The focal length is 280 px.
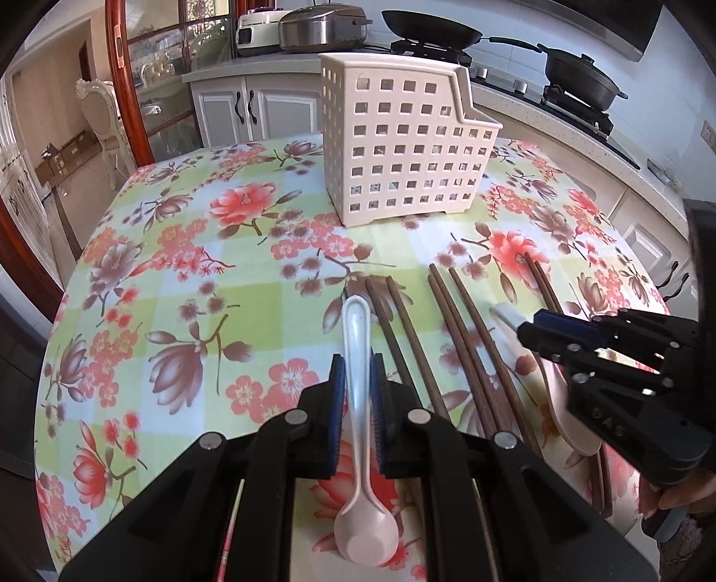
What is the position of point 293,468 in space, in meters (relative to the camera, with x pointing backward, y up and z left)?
(-0.063, -0.048, 0.018)

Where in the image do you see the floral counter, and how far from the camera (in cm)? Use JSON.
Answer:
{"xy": [177, 278], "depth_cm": 21.1}

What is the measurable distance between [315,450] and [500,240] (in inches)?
10.57

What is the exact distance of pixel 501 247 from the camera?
0.26 meters

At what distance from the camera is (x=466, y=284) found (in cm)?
22.3

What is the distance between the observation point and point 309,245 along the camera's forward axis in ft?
0.79

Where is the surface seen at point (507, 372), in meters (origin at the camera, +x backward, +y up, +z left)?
(-0.174, -0.058, -0.107)

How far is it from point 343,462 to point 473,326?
13.3 centimetres

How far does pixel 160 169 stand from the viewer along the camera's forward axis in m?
0.34

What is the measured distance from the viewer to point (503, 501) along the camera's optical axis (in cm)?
4.5

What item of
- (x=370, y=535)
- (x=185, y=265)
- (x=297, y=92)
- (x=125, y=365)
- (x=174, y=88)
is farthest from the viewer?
(x=174, y=88)

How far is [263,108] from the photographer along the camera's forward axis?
754 millimetres

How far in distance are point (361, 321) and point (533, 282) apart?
0.19 m

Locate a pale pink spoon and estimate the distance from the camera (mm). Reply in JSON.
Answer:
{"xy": [359, 450], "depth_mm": 111}

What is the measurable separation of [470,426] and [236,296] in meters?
0.19

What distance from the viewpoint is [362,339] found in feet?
0.45

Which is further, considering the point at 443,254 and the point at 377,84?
the point at 443,254

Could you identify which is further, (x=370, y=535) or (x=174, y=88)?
(x=174, y=88)

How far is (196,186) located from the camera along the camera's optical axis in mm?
299
